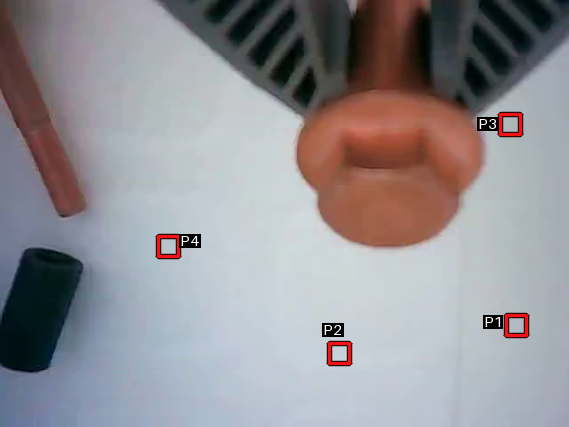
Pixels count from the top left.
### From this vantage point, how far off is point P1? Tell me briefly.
Around 9.5 in.

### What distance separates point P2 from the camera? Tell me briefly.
Roughly 9.8 in.

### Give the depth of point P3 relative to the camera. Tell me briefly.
Depth: 10.6 in.

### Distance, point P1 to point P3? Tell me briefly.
About 5.1 in.

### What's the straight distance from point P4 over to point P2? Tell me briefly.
Somewhere around 5.3 in.

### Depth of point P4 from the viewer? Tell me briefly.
Approximately 11.1 in.

